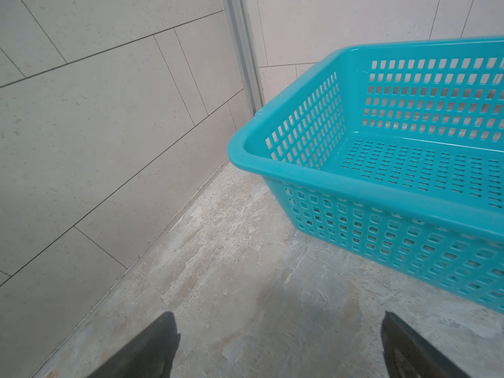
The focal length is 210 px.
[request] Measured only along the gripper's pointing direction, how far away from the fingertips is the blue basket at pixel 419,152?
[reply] About 8.0 inches.
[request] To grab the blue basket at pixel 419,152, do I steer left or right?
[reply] Right.
